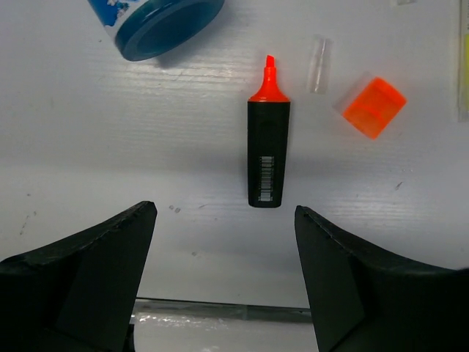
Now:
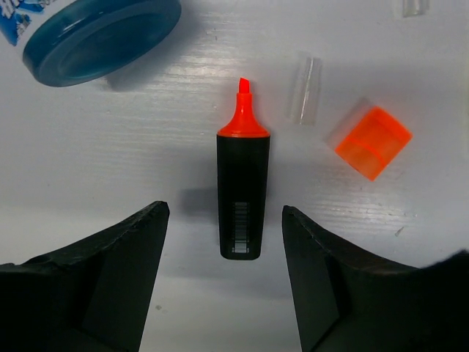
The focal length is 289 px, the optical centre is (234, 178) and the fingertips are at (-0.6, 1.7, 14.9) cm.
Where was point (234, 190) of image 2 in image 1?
[261, 146]
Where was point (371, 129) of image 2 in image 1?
[372, 95]
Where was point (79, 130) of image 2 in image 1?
[135, 101]
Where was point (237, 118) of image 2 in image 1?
[264, 87]
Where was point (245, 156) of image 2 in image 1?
[270, 118]
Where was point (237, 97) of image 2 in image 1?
[265, 70]
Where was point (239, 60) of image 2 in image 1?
[265, 42]
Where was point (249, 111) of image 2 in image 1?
[274, 81]
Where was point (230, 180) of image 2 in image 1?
[258, 138]
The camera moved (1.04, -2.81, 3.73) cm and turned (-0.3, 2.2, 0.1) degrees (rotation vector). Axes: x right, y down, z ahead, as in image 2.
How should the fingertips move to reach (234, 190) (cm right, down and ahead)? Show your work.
Same point in image 1: (261, 146)
Lens distortion: small
With the camera's turn undone = (261, 146) rotated by (0.3, -2.2, -0.1) degrees = (250, 145)
Disparity in y = 145 − 190 = -45 px
Pixels from centre = 145 − 178 = -33 px
Depth = (focal length × move down − pixels from centre × move ahead) ÷ disparity = (289 × (-2.81) − (-33) × 3.73) ÷ (-45) = (-812.09 − (-123.09)) ÷ (-45) = -689 ÷ (-45) = 15.3 cm
Right of the camera = (x − centre x) × depth ÷ focal length = (234 − 234) × 15.3 ÷ 289 = 0.0 cm
Down from the camera = (y − centre y) × depth ÷ focal length = (190 − 178) × 15.3 ÷ 289 = 0.6 cm
From the fingertips = (right, down, depth) − fingertips = (0.0, 0.6, 15.3) − (-0.6, 1.7, 14.9) = (0.6, -1.1, 0.4) cm
If I closed now, would that point be between the fingertips? maybe
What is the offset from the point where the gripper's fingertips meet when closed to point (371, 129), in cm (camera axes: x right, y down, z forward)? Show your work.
Same point in image 1: (372, 95)
Lens distortion: small
With the camera's turn undone = (372, 95) rotated by (0.3, -2.2, -0.1) degrees = (359, 95)
Disparity in y = 95 − 129 = -34 px
Pixels from centre = 95 − 178 = -83 px
Depth = (focal length × move down − pixels from centre × move ahead) ÷ disparity = (289 × (-2.81) − (-83) × 3.73) ÷ (-34) = (-812.09 − (-309.59)) ÷ (-34) = -502.5 ÷ (-34) = 14.8 cm
Right of the camera = (x − centre x) × depth ÷ focal length = (371 − 234) × 14.8 ÷ 289 = 7.0 cm
Down from the camera = (y − centre y) × depth ÷ focal length = (129 − 178) × 14.8 ÷ 289 = -2.5 cm
From the fingertips = (right, down, depth) − fingertips = (7.0, -2.5, 14.8) − (-0.6, 1.7, 14.9) = (7.6, -4.2, -0.1) cm
If I closed now, would that point be between the fingertips? no
